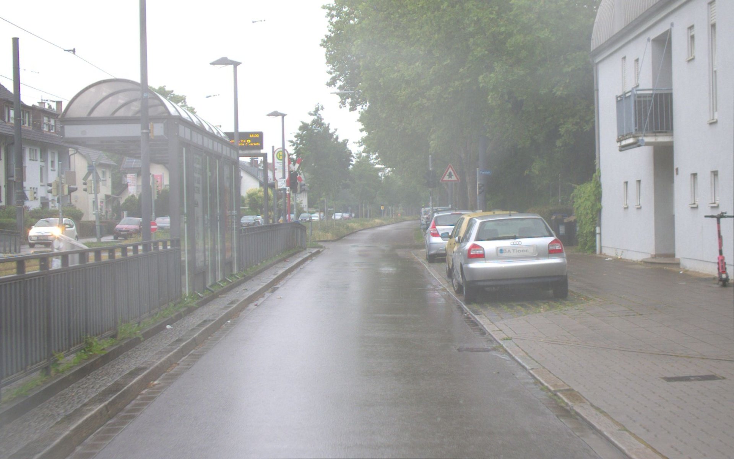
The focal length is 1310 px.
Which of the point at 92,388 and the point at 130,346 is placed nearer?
the point at 92,388

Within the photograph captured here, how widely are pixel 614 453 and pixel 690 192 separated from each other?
20052mm

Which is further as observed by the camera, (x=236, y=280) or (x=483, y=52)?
(x=483, y=52)

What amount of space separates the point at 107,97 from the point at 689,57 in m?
12.8

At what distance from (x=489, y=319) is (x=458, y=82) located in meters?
25.9

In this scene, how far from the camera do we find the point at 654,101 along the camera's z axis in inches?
1106

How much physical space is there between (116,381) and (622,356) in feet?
18.0

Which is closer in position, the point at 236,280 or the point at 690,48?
the point at 236,280

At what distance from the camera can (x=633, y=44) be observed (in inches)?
1314

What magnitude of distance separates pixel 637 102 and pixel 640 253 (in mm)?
5791

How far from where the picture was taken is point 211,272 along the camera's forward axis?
2031 centimetres

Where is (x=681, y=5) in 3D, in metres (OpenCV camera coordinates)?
(6.70, -4.62, 27.72)

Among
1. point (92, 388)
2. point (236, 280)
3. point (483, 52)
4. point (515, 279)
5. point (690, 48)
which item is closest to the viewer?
point (92, 388)

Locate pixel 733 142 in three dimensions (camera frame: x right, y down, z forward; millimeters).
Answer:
(6772, -1496, 24057)

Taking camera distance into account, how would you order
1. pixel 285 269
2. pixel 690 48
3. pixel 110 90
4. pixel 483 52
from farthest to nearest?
pixel 483 52, pixel 285 269, pixel 690 48, pixel 110 90

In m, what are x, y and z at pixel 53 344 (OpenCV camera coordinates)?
(-2.40, 0.92, 10.10)

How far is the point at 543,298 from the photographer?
22.2m

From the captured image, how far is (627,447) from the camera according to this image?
8.53 m

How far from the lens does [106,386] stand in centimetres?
1063

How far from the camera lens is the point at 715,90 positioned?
83.0ft

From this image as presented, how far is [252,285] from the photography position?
24.8 meters

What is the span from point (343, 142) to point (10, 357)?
64534 millimetres

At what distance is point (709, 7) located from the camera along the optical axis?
84.3 feet
